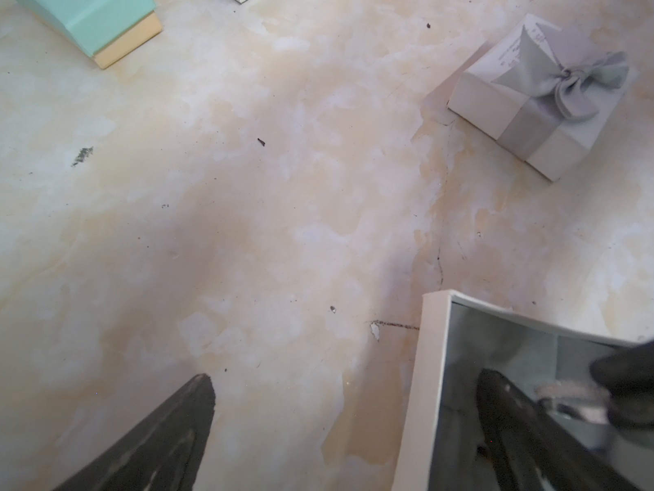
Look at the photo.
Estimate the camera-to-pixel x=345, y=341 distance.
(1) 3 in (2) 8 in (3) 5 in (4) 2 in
(3) 5 in

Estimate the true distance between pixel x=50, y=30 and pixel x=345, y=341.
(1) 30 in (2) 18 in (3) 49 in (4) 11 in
(4) 11 in

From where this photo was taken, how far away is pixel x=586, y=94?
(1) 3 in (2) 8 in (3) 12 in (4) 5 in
(4) 5 in

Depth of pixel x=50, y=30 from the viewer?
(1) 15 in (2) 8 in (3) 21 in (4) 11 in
(2) 8 in

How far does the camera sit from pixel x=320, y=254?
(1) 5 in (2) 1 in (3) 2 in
(1) 5 in

